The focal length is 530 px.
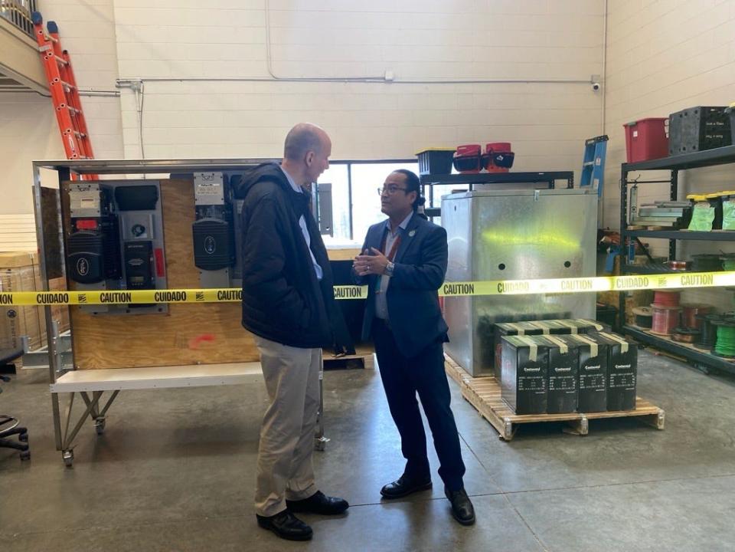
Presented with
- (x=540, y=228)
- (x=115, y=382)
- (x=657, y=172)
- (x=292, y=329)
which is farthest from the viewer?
(x=657, y=172)

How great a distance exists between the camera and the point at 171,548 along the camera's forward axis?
241 cm

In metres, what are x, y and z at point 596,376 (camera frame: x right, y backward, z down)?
(1.55, -3.59, 0.68)

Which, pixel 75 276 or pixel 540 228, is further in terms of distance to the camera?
pixel 540 228

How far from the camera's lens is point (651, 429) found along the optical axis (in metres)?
3.64

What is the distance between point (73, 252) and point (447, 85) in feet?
17.3

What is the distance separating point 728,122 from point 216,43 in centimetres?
563

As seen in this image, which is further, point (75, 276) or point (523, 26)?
point (523, 26)

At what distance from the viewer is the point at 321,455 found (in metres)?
3.34

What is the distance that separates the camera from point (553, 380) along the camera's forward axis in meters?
3.56

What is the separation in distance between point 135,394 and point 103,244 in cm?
193

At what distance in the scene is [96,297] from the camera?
322 cm

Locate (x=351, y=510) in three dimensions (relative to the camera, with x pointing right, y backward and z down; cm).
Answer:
(-8, -268, 118)

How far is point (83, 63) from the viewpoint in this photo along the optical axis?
6.50 meters

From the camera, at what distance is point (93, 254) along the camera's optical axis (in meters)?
3.18

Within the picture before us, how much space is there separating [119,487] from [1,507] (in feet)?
1.86

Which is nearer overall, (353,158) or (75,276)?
(75,276)

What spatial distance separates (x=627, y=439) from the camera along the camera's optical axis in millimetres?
3488

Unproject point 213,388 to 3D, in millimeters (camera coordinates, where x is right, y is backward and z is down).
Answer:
(-1390, -4797, 1016)

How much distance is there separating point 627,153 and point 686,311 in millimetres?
1797

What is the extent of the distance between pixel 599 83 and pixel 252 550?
7.10 meters

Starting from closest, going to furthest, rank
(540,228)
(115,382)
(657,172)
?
(115,382)
(540,228)
(657,172)

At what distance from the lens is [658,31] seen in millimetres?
6105
